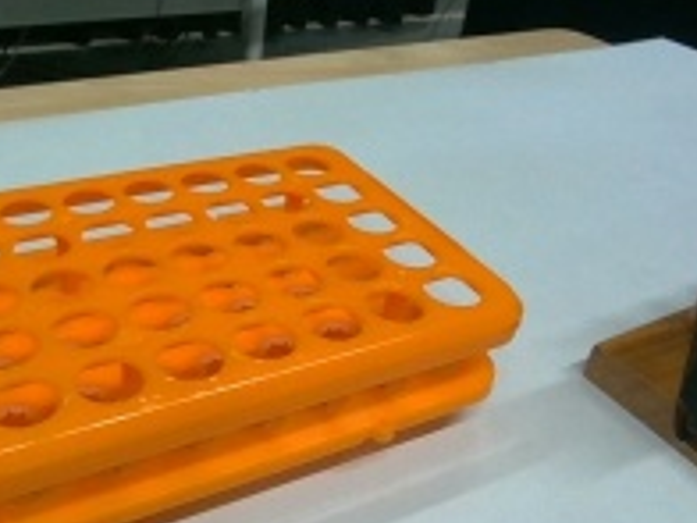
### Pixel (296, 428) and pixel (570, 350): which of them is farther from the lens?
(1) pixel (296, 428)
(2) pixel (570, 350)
2

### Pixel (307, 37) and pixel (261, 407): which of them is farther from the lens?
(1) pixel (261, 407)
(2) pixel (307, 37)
2

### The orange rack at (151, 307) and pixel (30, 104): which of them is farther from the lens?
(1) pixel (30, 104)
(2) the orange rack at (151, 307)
1

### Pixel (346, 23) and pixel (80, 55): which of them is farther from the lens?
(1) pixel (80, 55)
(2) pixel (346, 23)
2

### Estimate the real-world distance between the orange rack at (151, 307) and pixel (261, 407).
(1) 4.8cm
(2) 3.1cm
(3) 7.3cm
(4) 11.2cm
1

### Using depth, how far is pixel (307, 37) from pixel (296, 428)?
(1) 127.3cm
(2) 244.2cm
2

